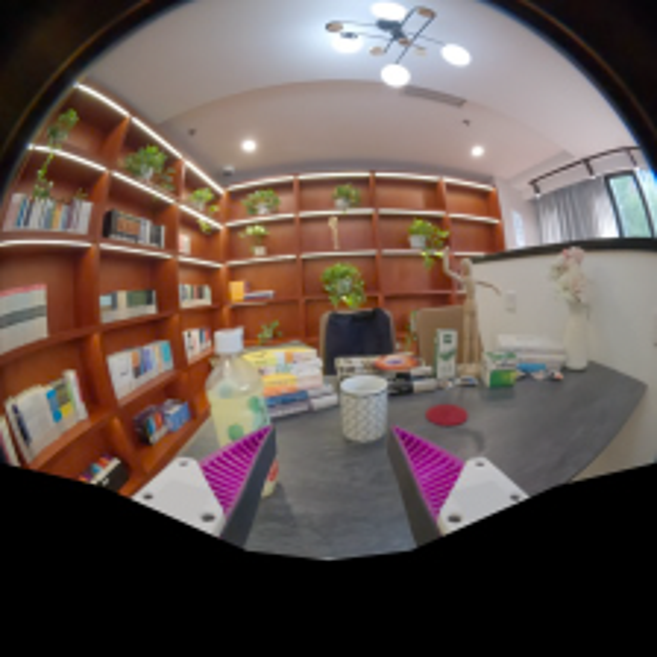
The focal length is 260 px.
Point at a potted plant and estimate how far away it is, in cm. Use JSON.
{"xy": [344, 283], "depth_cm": 245.4}
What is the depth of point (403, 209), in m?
2.444
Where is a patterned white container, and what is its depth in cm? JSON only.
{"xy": [365, 400], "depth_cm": 38.3}
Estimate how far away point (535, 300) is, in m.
0.852
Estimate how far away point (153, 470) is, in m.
1.073
